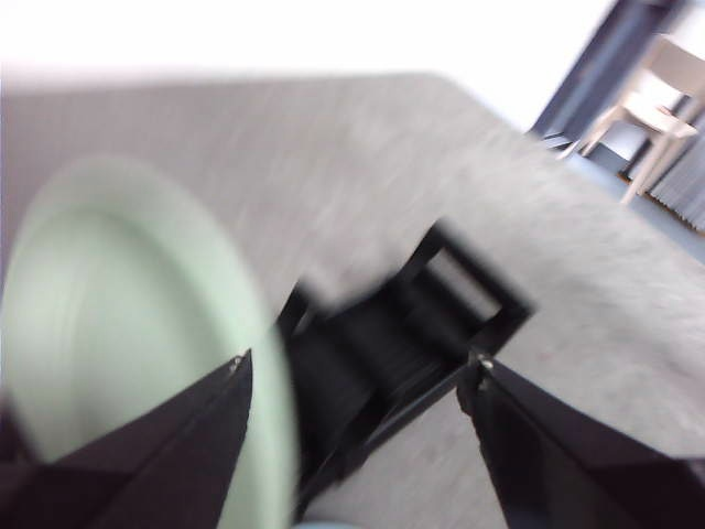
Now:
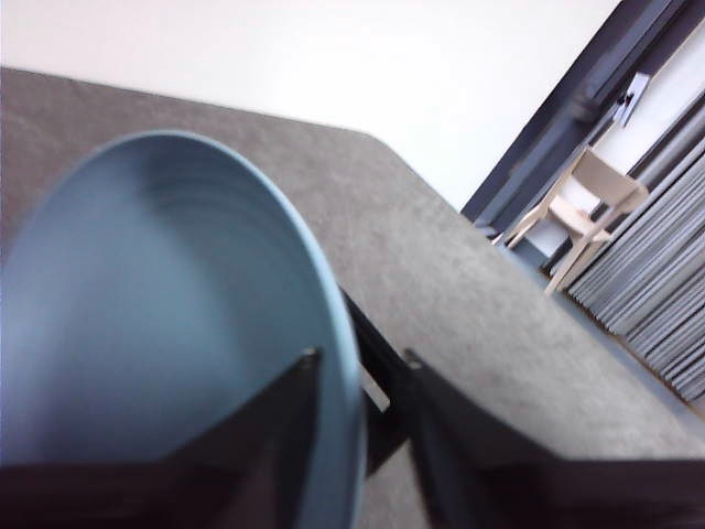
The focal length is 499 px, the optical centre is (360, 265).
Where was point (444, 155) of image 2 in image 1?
[511, 77]
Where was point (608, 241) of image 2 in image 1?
[693, 136]
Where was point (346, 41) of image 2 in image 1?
out of view
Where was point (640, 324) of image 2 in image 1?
out of view
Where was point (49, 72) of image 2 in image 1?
[177, 73]
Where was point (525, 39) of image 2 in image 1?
out of view
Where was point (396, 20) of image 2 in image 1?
out of view
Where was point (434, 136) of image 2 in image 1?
[500, 60]
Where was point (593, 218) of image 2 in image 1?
[674, 113]
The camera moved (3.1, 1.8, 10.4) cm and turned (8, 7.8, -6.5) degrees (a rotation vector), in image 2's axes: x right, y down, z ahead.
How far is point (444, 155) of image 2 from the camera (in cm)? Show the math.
Same point in image 1: (511, 77)
Lens distortion: small
Corrected for the turn = (511, 77) rotated by (-8, -7.8, 6.5) degrees = (450, 171)
Shift in y = 171 - 155 = 16 px
Pixels from centre = 171 - 265 = -94 px
Depth = (focal length · move down - pixels from centre · move ahead) / shift = (499 · 1.8 - (-94) · 10.4) / 16 = (898.2 - (-977.6)) / 16 = 1875.8 / 16 = 117.2 cm
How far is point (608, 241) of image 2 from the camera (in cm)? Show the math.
Same point in image 1: (693, 136)
Lens distortion: small
Corrected for the turn = (693, 136) rotated by (-8, -7.8, 6.5) degrees = (604, 246)
Shift in y = 246 - 241 = 5 px, too small to triangulate
Estimated depth ≈ 270.9 cm
